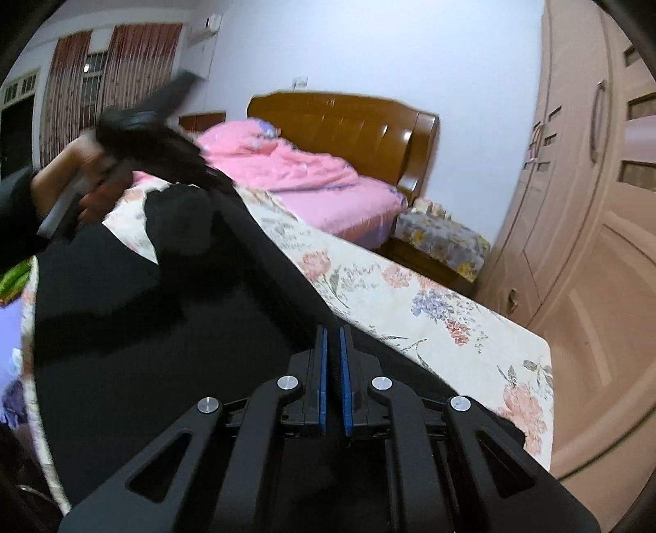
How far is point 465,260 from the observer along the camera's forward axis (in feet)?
4.03

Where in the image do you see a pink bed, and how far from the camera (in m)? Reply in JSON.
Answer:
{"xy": [312, 181], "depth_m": 1.164}

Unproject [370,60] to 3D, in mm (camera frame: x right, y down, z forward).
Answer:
(302, -1574, 1368)

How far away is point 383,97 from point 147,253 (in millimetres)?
1786

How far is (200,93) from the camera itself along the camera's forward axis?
2.56 metres

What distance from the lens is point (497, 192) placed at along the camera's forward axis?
1.31 metres

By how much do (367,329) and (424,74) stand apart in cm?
177.2

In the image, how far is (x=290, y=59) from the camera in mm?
1700

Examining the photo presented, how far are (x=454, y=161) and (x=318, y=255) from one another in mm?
1450

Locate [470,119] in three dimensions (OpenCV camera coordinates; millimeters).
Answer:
(887, -966, 1209)

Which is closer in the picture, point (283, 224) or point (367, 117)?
point (283, 224)

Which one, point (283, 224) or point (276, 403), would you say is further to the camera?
point (283, 224)

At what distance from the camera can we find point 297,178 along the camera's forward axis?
1.15 metres

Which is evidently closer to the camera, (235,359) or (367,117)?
(235,359)

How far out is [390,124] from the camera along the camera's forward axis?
1441 millimetres

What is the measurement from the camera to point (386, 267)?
433mm

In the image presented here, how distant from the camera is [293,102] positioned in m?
1.79

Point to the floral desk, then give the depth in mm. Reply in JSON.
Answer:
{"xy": [431, 312], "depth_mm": 349}

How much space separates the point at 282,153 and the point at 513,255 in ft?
4.57
